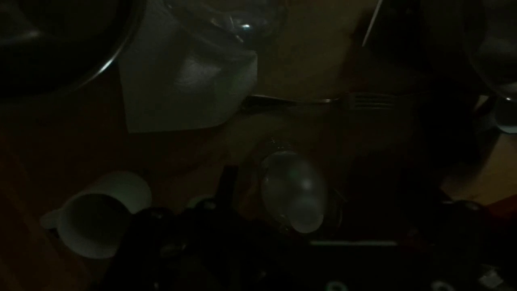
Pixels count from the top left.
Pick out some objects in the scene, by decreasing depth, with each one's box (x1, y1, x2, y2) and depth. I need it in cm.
metal fork: [241, 92, 398, 112]; 41.9 cm
metal bowl: [421, 0, 517, 102]; 41.0 cm
white paper napkin: [119, 0, 257, 133]; 38.3 cm
white mug: [40, 171, 152, 259]; 37.3 cm
metal bowl: [0, 0, 145, 100]; 31.5 cm
clear plastic bottle: [259, 149, 328, 234]; 25.8 cm

